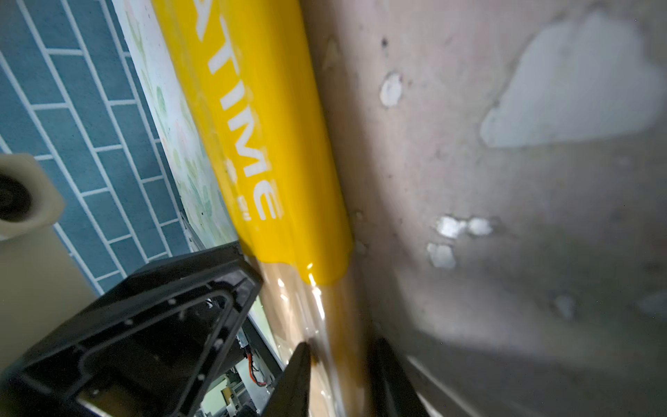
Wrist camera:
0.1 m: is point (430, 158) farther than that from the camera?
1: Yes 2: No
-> 2
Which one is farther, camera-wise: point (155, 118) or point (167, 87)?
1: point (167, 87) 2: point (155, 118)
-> 2
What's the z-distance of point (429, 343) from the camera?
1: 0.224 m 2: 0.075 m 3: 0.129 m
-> 2
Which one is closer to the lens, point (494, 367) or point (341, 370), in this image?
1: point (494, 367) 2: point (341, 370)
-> 1
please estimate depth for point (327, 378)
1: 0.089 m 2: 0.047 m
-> 1
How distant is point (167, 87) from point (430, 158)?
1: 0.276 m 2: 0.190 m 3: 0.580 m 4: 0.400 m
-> 1
